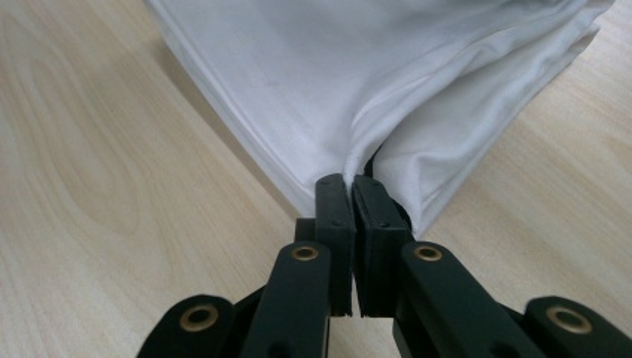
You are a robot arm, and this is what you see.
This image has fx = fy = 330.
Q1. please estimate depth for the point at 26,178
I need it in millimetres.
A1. 151

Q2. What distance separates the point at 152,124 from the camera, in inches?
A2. 6.4

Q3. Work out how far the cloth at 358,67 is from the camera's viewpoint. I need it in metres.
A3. 0.149

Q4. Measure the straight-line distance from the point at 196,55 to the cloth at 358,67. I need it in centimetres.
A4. 7.4

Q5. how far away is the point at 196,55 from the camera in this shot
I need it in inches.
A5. 5.8

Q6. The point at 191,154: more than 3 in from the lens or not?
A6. yes

